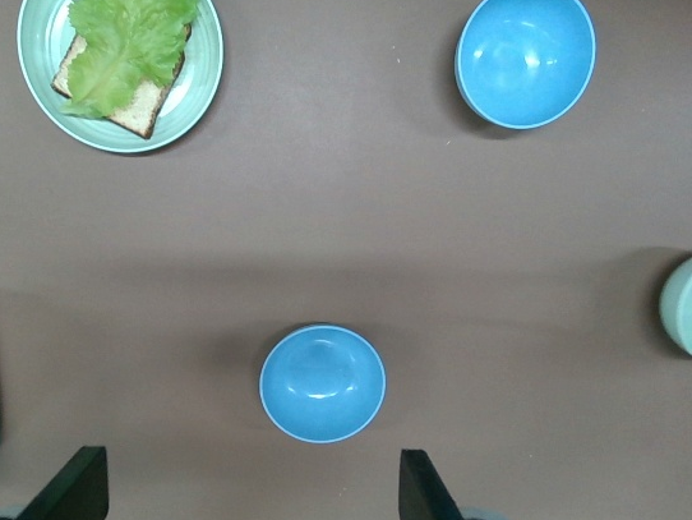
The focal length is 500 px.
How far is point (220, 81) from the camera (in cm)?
51.2
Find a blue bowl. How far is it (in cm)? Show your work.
Position in the image: (526, 50)
Edges: (466, 24), (586, 84)
Apparent size = sqrt((586 - 466)**2 + (84 - 24)**2) = 134 px
Actual size ~ 13.3 cm
Distance = focal length * actual size / apparent size = 500 * 13.3 / 134 = 49.6 cm
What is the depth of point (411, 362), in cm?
57.8
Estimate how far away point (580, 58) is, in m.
0.49
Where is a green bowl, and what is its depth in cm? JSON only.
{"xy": [44, 27], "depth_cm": 48.8}
